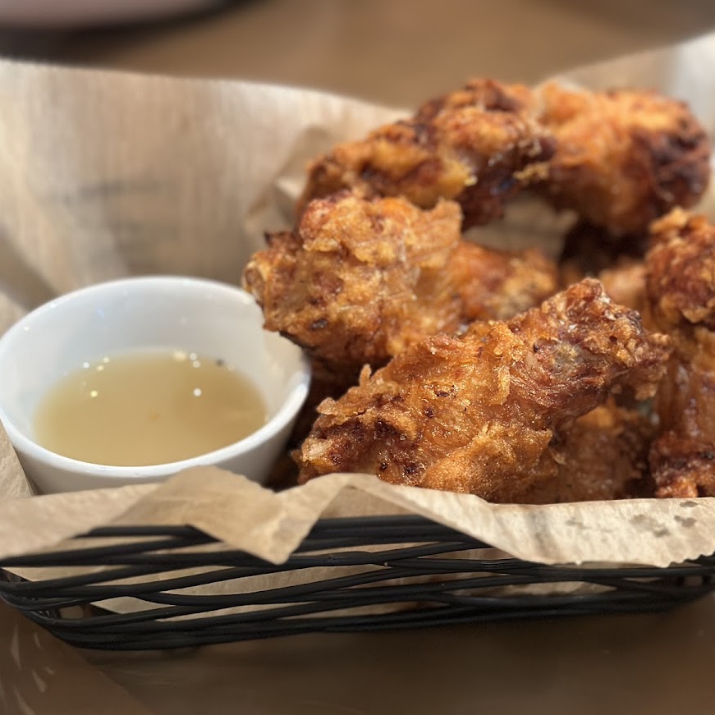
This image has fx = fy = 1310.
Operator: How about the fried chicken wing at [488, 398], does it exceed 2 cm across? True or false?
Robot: true
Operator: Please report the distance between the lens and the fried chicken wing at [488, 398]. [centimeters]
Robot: 25.6
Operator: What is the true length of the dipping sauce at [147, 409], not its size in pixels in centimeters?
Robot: 5.1
